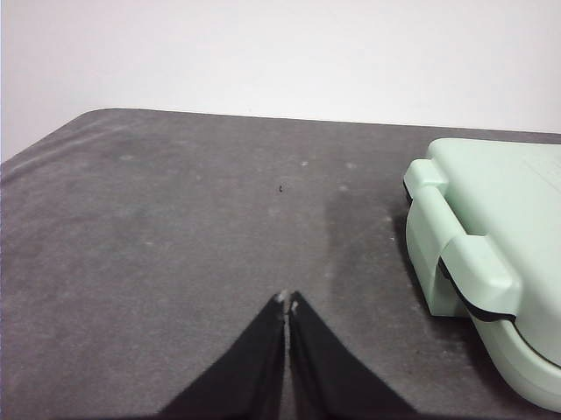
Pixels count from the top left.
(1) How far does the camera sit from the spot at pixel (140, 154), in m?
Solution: 0.538 meters
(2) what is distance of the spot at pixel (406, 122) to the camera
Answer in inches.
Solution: 28.0 inches
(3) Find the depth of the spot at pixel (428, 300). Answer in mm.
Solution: 300 millimeters
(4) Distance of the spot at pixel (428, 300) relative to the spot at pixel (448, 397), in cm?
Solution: 7.4 centimeters
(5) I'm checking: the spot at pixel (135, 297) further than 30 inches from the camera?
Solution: no
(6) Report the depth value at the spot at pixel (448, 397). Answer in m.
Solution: 0.243 meters
